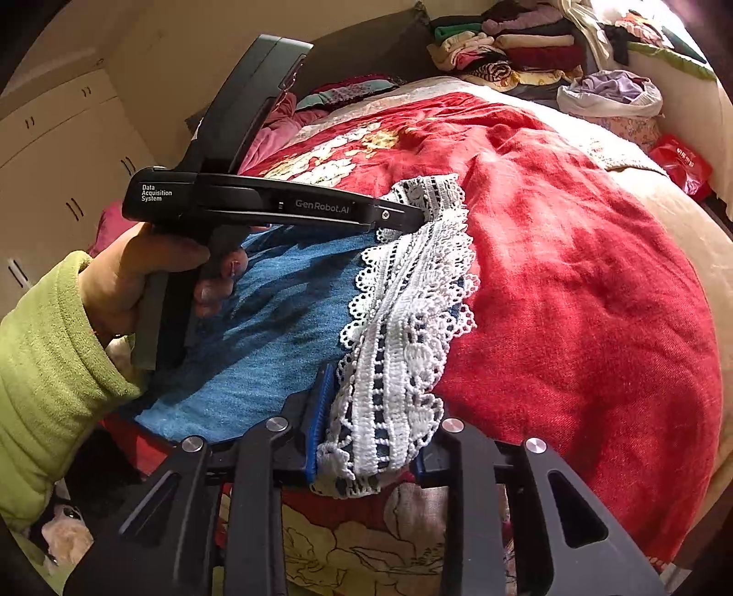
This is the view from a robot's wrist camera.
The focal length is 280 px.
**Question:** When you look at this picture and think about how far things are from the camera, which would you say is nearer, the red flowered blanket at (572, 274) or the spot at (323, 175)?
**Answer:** red flowered blanket at (572, 274)

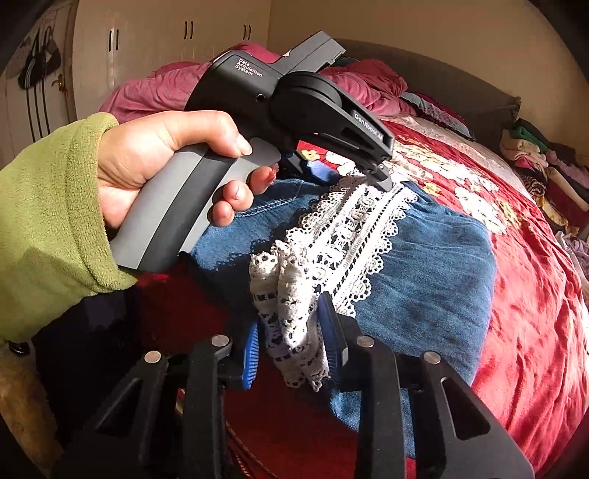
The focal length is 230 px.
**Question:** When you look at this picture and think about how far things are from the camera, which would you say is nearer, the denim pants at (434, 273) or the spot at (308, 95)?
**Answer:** spot at (308, 95)

